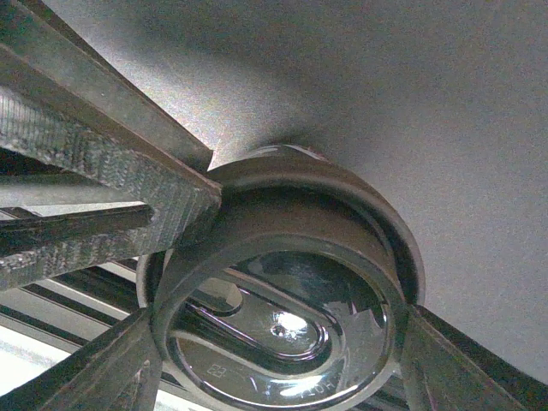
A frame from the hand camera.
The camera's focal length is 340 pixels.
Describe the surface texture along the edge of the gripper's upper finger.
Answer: rough, with fine ridges
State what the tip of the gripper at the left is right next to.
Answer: a dark brown, round-rimmed object
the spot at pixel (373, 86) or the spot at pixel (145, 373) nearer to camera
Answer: the spot at pixel (145, 373)
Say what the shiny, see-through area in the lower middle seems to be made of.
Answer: clear plastic or glass
